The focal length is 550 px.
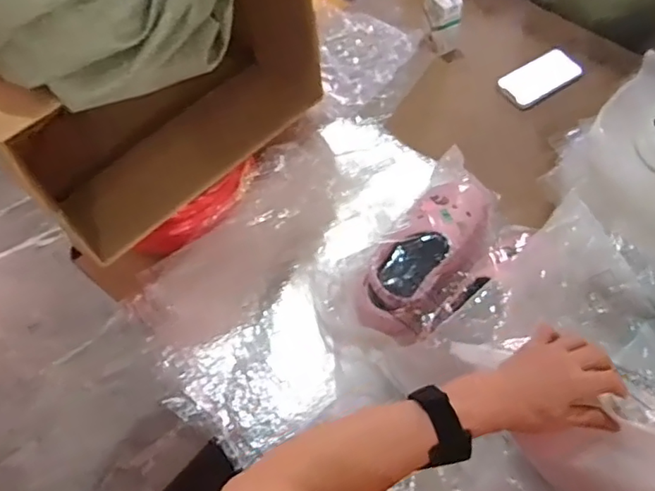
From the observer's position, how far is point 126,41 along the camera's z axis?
1.811ft

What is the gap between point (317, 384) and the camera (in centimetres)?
74.5

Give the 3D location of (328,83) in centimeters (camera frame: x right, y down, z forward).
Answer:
(0.5, -30.3, 104.5)

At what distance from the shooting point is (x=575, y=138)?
2.910 ft

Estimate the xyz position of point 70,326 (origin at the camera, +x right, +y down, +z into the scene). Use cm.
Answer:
(-74.2, 23.8, 169.7)

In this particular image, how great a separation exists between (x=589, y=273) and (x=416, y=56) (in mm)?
573

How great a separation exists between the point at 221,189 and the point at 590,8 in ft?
2.94

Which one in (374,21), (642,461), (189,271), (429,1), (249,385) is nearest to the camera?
(642,461)

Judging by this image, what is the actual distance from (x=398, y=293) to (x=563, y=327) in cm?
25.3

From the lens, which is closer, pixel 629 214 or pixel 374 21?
pixel 629 214

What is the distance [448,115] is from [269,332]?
566 mm

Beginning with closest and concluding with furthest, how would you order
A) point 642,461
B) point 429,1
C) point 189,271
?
point 642,461 → point 189,271 → point 429,1

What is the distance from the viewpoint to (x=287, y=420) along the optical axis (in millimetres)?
722

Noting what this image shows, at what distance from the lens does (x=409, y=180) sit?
0.88m

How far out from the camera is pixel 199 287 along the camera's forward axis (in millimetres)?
815

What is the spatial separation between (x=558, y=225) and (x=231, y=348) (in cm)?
48.9

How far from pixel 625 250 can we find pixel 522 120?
337 mm

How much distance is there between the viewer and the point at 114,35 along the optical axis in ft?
1.79

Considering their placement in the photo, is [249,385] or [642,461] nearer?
[642,461]

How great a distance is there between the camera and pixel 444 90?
1.08m

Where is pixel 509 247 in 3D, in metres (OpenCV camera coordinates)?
(0.259, 0.002, 0.757)

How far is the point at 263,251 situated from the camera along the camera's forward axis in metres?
0.84
